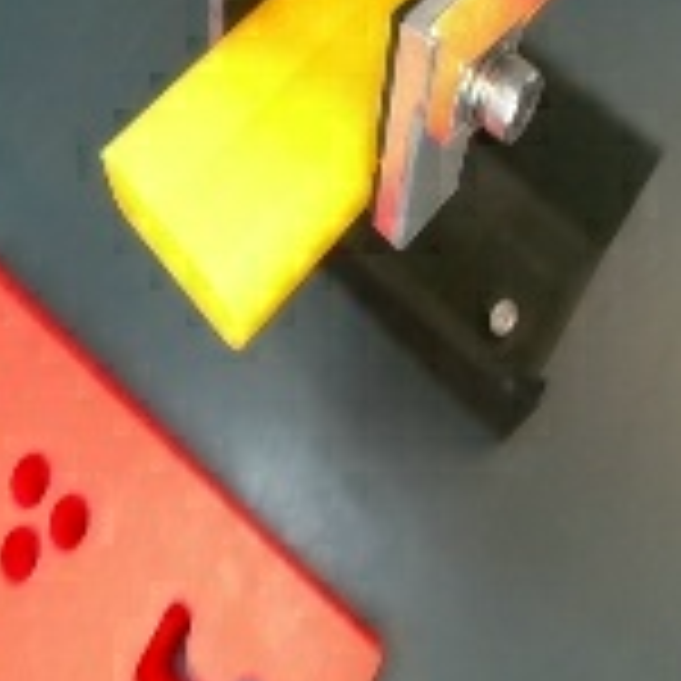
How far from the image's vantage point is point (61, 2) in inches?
14.02

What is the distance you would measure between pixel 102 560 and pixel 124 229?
126 mm

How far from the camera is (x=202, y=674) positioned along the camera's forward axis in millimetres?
247

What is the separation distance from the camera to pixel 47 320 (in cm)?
28.9

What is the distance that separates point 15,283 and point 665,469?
0.944 ft

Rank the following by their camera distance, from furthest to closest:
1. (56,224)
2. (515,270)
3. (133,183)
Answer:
(56,224)
(515,270)
(133,183)

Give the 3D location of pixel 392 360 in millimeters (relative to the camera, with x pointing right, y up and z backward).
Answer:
(22, -6, -315)

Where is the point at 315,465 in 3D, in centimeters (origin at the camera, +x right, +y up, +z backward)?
(-1.1, -3.9, -30.8)

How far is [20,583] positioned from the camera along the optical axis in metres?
0.256

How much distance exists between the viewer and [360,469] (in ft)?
1.008

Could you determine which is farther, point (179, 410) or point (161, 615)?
point (179, 410)

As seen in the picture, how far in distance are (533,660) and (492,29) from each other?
0.227 m

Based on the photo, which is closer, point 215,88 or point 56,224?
point 215,88

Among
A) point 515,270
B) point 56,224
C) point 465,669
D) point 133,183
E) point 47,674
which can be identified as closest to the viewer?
point 133,183

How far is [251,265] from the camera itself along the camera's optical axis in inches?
5.18

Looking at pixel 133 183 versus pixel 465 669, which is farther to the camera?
pixel 465 669

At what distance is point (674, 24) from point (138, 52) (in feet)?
0.854

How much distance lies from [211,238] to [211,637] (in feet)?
0.492

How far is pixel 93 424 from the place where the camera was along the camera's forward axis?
26.4cm

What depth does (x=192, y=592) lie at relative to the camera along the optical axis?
25.2 cm

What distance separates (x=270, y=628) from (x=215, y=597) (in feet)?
0.068

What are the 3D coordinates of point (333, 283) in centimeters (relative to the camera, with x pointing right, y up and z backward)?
(-0.4, 2.0, -32.1)

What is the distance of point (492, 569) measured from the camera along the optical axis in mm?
298
